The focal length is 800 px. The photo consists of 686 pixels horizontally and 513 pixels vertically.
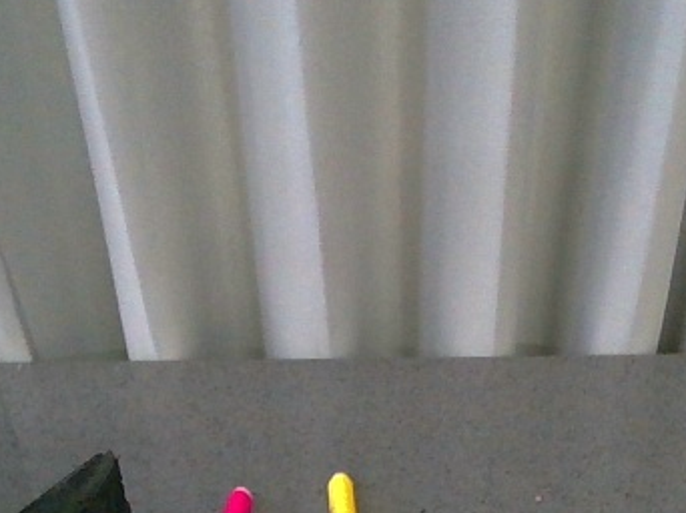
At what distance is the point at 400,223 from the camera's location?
0.668 meters

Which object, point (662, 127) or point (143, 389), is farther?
point (143, 389)

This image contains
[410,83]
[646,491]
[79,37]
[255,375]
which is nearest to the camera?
[646,491]

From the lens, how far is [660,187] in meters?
0.582

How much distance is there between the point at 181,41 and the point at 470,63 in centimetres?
21.0

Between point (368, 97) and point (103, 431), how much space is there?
31.9 cm

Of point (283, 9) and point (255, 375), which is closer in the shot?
point (283, 9)

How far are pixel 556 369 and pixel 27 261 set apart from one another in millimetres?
440

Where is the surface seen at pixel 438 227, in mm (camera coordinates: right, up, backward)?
(77, 23, -642)

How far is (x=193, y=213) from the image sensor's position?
654 mm

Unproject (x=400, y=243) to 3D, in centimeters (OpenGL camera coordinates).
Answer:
(4.9, 1.0, -67.6)

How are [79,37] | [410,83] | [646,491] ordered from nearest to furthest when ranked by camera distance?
[646,491]
[79,37]
[410,83]

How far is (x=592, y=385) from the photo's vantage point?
617 mm

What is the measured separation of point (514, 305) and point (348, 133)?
0.654 feet

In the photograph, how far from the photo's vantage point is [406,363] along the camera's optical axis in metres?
0.662

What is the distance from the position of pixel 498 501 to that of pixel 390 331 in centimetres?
23.8

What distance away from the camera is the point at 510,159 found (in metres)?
0.578

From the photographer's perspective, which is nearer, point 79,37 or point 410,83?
point 79,37

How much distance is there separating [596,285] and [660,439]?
14.7 centimetres

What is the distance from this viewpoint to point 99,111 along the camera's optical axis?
0.561 meters

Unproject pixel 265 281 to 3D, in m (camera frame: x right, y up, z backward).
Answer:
(-0.064, -0.022, -0.668)

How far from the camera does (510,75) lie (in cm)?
54.8

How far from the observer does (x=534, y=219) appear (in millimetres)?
648
